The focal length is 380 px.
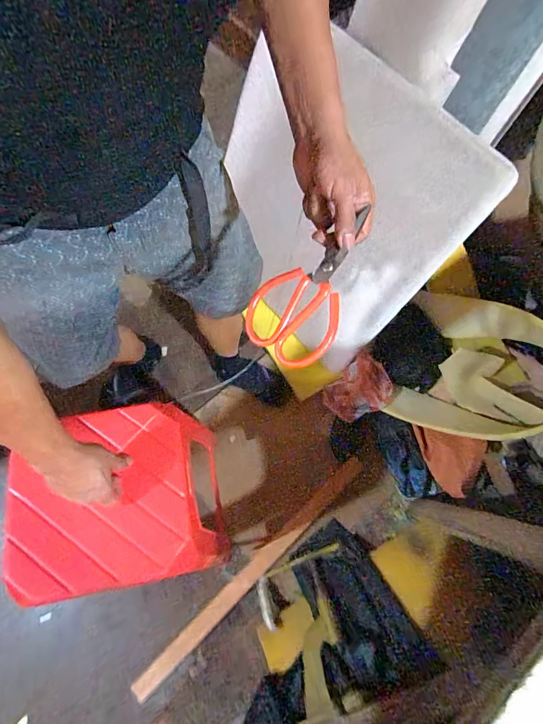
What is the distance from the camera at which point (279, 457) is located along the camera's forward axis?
1.179 meters

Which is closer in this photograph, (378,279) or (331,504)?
(378,279)

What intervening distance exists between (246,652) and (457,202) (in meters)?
1.178

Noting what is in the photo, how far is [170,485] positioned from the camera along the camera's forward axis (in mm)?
624

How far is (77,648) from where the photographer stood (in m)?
1.099

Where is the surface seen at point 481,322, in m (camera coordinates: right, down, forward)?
(0.633, -0.118, 1.133)

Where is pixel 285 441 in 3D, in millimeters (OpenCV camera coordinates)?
(45, 252, 1189)

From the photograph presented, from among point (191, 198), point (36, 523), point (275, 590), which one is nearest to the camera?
point (191, 198)

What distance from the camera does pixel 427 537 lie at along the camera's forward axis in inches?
40.49

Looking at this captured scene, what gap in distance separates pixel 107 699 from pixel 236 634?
431mm

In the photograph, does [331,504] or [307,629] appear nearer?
[307,629]

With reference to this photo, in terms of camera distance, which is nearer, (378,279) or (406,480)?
(378,279)

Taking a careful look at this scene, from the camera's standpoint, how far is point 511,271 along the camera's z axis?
1.136m

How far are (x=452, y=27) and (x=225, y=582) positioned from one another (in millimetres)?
1395

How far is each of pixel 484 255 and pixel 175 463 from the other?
110.5cm

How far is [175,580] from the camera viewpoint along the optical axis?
109.9 centimetres

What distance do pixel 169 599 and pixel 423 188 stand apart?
124.6 cm

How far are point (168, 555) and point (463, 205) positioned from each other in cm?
85.0

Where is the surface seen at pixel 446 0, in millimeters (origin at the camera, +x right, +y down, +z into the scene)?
(316, -655, 682)

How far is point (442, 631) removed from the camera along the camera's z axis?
897 millimetres

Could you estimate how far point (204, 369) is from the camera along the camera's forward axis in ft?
4.103

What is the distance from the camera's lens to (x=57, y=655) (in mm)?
1067

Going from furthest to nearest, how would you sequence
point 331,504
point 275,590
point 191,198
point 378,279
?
point 331,504 > point 275,590 > point 378,279 > point 191,198
